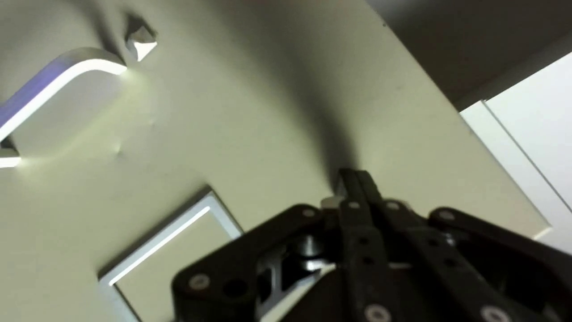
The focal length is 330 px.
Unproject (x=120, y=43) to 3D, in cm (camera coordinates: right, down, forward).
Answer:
(-10.2, -7.2, 19.9)

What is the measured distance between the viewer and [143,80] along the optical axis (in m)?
0.199

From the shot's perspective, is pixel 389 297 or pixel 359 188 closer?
pixel 389 297

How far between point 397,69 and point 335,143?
53 mm

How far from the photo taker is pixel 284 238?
10.5 centimetres

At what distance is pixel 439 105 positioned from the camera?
0.590ft

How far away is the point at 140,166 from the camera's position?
0.200 metres

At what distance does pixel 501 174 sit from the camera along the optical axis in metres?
0.176

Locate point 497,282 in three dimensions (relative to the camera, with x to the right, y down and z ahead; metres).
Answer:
(0.066, 0.038, 0.104)

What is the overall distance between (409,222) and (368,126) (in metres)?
0.080

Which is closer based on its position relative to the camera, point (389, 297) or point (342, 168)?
point (389, 297)

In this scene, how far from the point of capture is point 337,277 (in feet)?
0.298

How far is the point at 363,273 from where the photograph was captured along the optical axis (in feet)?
0.269

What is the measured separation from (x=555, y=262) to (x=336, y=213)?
0.225ft

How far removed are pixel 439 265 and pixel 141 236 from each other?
0.174 meters

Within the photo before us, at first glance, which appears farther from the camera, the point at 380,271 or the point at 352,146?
the point at 352,146

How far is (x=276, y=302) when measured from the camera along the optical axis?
0.108 meters

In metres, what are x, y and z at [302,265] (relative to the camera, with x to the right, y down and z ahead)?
(0.005, 0.039, 0.124)

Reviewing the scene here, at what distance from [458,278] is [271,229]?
0.056 metres

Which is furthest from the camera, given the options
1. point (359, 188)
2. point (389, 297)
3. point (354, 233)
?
point (359, 188)

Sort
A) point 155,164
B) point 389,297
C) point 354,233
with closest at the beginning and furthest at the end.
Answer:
point 389,297 → point 354,233 → point 155,164

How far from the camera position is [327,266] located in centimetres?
12.8
